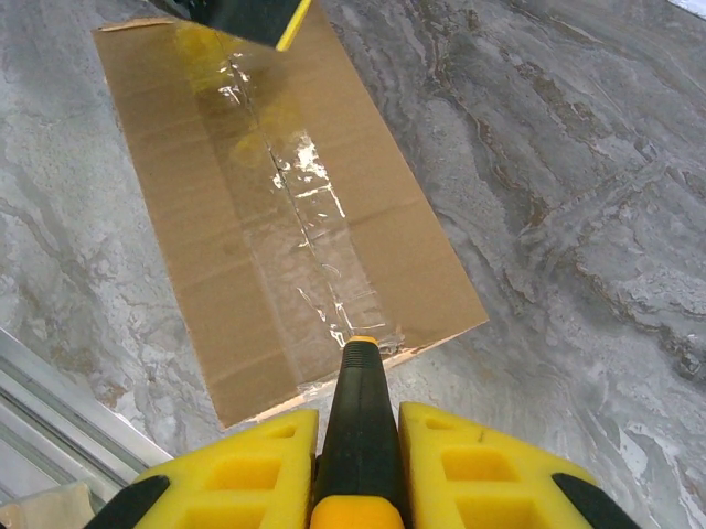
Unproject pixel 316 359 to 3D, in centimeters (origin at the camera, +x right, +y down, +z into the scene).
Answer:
(-1.7, 4.2, 19.0)

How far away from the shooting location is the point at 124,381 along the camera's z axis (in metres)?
0.341

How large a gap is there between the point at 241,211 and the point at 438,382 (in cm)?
22.9

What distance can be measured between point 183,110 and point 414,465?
0.204 m

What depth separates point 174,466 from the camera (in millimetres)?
68

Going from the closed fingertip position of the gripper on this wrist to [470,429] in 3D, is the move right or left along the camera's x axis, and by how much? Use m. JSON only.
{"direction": "right", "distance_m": 0.021}

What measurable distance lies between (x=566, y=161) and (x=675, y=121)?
143mm

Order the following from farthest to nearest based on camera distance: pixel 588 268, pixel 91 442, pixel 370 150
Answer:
pixel 588 268, pixel 91 442, pixel 370 150

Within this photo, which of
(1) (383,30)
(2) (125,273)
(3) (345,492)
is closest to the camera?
(3) (345,492)

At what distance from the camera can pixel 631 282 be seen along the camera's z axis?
0.398 metres

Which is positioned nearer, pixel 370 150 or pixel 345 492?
pixel 345 492

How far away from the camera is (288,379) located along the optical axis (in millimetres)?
188

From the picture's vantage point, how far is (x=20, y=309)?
13.90 inches

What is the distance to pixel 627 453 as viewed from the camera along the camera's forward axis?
35.0cm

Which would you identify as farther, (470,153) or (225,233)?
(470,153)

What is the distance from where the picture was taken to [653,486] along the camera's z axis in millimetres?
344

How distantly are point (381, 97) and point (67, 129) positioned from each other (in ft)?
1.003

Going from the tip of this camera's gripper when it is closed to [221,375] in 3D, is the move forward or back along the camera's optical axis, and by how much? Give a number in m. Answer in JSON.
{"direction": "forward", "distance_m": 0.095}

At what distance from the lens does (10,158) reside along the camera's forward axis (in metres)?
0.393

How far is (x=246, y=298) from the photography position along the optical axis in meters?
0.199

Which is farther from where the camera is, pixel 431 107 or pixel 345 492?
pixel 431 107

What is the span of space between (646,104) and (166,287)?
0.527 meters

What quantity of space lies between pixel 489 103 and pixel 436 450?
44.6 centimetres

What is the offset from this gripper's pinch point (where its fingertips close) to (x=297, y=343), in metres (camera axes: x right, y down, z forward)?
(-0.027, 0.000, 0.099)

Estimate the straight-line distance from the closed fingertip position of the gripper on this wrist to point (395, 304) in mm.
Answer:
109

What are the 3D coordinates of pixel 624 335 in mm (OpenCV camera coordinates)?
(242, 63, 382)

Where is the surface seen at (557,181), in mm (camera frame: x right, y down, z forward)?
(202, -83, 426)
